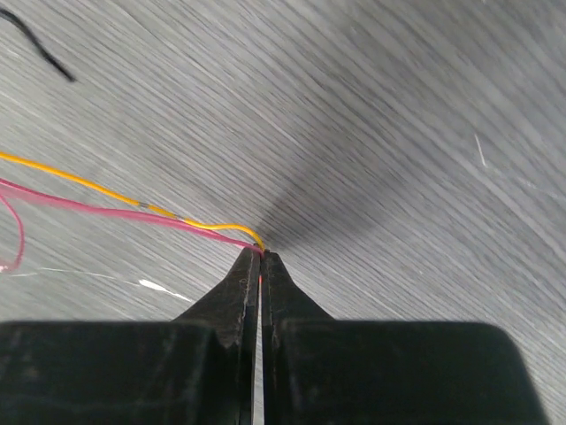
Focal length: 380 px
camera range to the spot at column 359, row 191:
13.6 cm
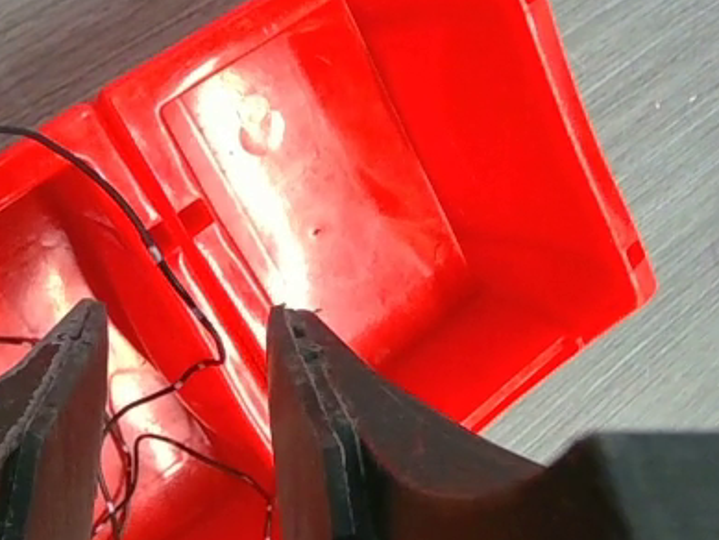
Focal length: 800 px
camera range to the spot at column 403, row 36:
26.2 cm
